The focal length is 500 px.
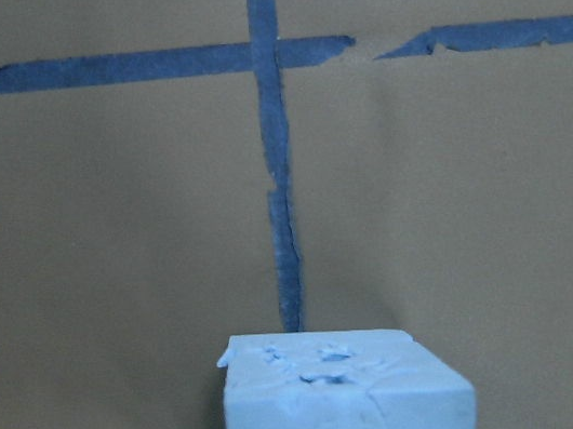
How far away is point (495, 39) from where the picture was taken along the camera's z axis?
0.181m

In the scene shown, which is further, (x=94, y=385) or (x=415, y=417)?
(x=94, y=385)

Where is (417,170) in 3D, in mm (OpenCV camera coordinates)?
(47, -16, 180)

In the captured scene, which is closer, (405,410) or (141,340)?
(405,410)

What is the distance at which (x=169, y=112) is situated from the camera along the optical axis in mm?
175

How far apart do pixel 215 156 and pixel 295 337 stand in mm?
68

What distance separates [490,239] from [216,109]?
0.358 feet

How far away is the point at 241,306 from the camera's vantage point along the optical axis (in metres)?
0.178

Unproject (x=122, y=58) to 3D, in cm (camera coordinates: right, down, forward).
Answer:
(-5.7, -5.4, 17.4)

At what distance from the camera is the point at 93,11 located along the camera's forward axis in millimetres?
173

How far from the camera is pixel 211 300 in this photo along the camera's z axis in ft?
0.581

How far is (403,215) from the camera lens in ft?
0.592

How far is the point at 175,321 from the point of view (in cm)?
17.7

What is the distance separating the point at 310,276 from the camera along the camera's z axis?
7.04 inches

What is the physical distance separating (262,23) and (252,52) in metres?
0.011

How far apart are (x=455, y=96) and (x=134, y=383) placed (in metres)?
0.152

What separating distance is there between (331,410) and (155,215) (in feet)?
0.302

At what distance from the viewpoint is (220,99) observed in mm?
176

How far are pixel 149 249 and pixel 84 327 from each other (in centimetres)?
3.5

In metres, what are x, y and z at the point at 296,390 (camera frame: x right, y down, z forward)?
(0.002, 0.042, 0.121)

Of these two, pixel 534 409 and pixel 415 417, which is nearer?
pixel 415 417
